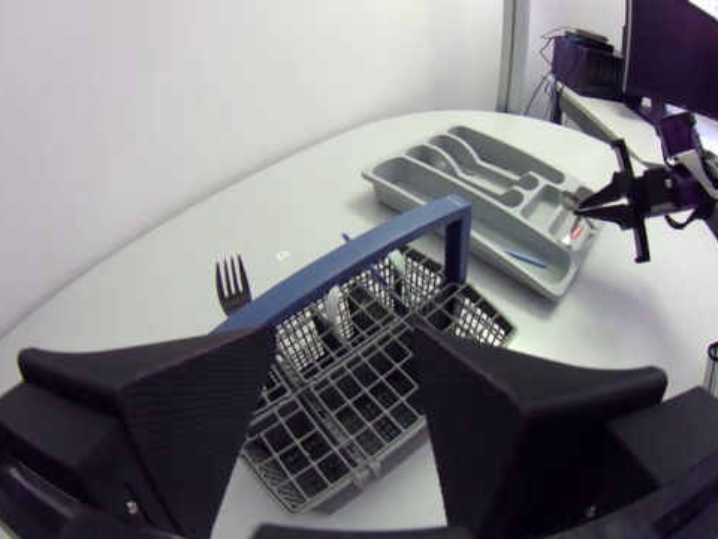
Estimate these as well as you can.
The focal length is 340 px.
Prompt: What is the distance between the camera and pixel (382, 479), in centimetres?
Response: I'd estimate 27.9 centimetres.

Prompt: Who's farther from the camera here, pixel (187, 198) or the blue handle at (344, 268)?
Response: Pixel (187, 198).

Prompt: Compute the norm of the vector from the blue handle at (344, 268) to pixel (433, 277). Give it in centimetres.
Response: ~13.4 centimetres

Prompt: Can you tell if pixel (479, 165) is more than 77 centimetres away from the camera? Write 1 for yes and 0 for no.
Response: 0

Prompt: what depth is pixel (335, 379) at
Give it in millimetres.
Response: Looks like 229 millimetres.

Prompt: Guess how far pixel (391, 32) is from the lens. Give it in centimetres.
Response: About 70.6 centimetres.

